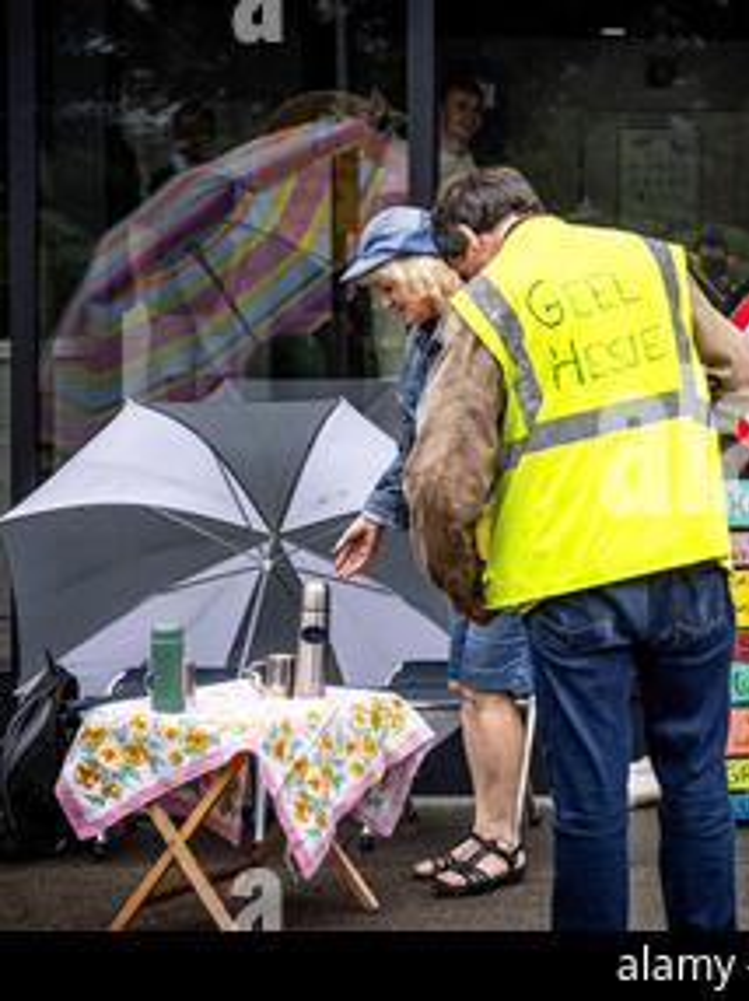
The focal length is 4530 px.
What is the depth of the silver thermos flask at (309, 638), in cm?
1073.3
